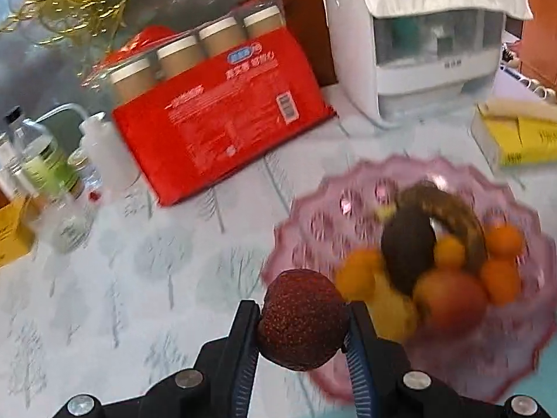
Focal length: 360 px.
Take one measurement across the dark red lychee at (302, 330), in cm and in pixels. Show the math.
Real span ≈ 3.3 cm
Edge pixels: (293, 371), (317, 272)
Apparent span = √((317 − 293)² + (371 − 272)²) = 102 px
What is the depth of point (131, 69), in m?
0.392
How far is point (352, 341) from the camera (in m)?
0.104
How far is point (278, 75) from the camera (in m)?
0.469
